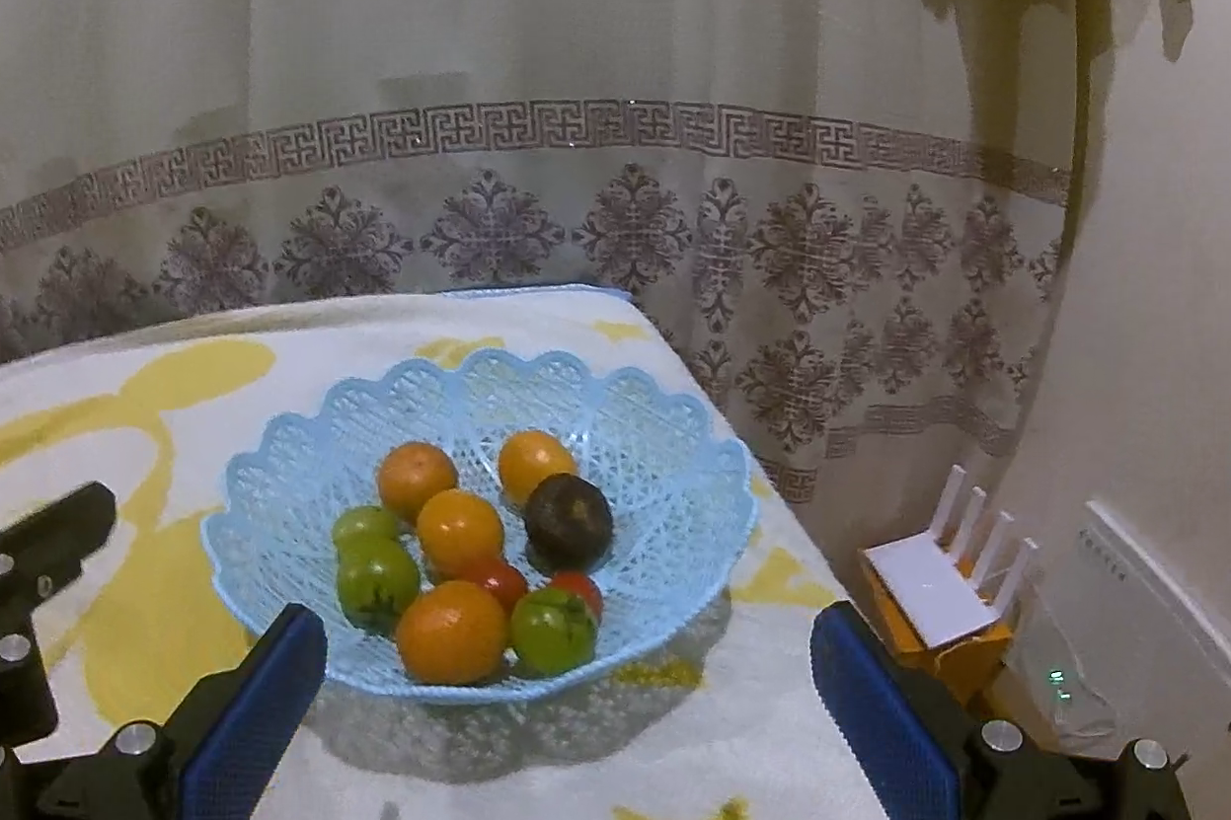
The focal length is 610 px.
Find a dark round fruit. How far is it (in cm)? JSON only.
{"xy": [568, 522], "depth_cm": 24.9}
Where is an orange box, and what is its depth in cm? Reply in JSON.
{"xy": [968, 662], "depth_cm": 75.7}
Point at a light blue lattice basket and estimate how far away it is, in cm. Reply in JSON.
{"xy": [668, 435], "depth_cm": 28.2}
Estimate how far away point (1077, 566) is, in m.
0.642
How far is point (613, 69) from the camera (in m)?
0.524
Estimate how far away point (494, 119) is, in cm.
53.7
